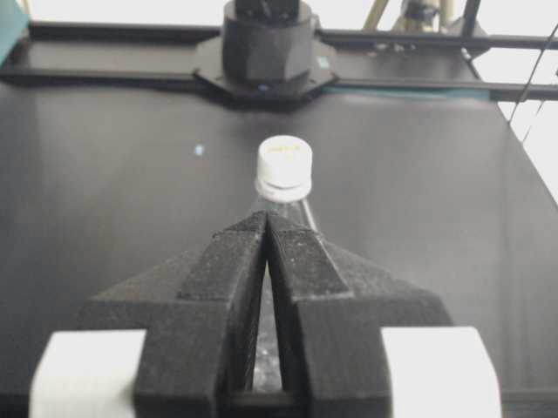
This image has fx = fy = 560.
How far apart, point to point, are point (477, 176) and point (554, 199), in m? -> 0.080 m.
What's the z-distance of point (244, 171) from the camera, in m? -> 0.603 m.
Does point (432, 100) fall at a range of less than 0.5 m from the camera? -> No.
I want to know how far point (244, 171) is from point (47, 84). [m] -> 0.347 m.
